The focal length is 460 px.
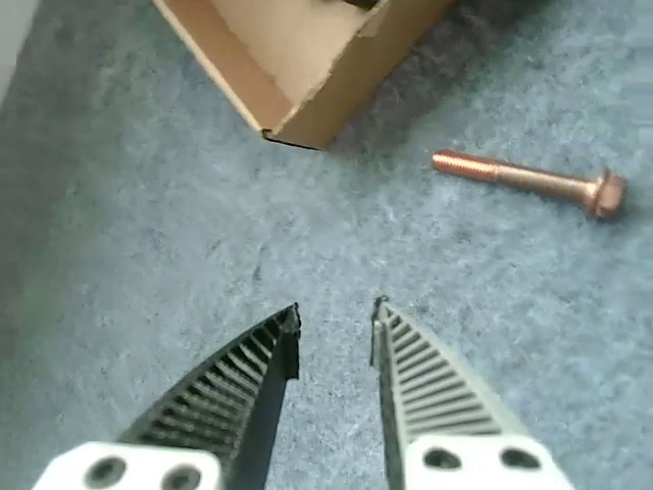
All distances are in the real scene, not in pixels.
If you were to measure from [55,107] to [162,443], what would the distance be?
0.362m

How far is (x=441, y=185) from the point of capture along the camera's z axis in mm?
209

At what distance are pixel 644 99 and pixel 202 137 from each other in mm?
224

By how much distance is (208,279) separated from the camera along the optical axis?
28.5cm

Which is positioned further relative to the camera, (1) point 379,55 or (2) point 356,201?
(2) point 356,201

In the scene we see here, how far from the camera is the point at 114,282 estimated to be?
1.090 feet

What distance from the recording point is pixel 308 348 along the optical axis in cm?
25.1

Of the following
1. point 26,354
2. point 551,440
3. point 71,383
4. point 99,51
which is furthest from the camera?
point 26,354

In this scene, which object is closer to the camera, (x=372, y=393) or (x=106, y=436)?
(x=372, y=393)

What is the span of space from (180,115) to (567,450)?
27.3 centimetres

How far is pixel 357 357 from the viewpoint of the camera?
0.235 metres

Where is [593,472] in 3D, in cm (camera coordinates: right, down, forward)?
(10.7, 9.2, 18.5)

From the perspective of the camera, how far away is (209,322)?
0.287 metres

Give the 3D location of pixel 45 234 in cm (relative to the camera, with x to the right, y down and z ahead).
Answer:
(-22.7, -0.8, 37.4)

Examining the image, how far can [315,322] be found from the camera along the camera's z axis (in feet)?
0.810

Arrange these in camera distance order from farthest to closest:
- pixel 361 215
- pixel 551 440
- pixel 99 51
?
1. pixel 99 51
2. pixel 361 215
3. pixel 551 440

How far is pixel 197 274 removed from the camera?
0.290 metres

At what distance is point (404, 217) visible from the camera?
0.218 metres

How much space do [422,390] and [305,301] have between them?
161 mm

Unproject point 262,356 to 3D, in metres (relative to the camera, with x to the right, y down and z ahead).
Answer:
(-0.015, 0.026, 0.108)

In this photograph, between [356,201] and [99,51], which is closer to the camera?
[356,201]

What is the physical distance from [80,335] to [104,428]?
0.073 metres

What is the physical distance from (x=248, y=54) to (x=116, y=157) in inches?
5.26
